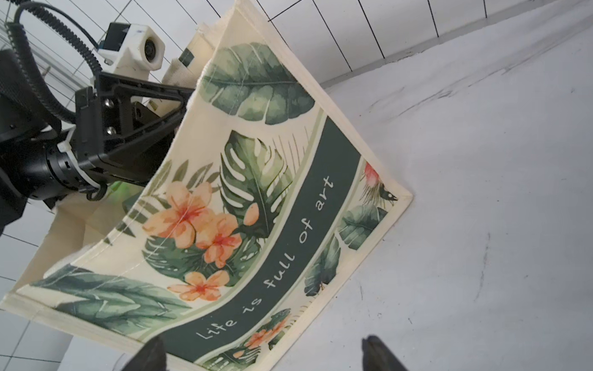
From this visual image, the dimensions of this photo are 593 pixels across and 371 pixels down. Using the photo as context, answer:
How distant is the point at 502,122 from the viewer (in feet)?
1.071

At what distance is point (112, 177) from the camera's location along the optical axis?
0.710 ft

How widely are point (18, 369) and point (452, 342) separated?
88.9cm

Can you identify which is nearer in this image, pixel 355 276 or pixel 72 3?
pixel 355 276

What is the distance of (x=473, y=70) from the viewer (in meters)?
0.377

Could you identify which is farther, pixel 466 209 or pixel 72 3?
pixel 72 3

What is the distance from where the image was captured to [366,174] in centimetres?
29.6

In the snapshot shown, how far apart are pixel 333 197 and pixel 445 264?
123mm

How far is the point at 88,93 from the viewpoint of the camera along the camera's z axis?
0.688 ft

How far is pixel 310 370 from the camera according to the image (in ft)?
0.996

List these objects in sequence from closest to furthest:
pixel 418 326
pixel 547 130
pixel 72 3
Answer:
pixel 418 326, pixel 547 130, pixel 72 3

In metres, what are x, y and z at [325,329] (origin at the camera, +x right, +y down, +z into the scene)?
(0.030, 0.148, 0.317)

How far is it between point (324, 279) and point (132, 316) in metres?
0.192

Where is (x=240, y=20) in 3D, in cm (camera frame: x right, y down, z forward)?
(-3.8, -10.1, 18.5)

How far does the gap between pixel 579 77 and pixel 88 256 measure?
0.450m

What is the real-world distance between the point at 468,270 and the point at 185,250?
0.249 meters

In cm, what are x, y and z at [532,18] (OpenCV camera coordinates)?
(27.2, -18.2, 36.7)

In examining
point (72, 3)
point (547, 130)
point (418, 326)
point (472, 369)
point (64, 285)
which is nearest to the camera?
point (64, 285)

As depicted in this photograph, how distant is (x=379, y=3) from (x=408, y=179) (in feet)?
0.808

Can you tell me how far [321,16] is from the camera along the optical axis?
0.456 metres

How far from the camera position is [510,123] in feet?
1.053

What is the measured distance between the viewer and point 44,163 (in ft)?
0.746

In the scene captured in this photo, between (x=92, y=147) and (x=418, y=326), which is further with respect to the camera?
(x=418, y=326)
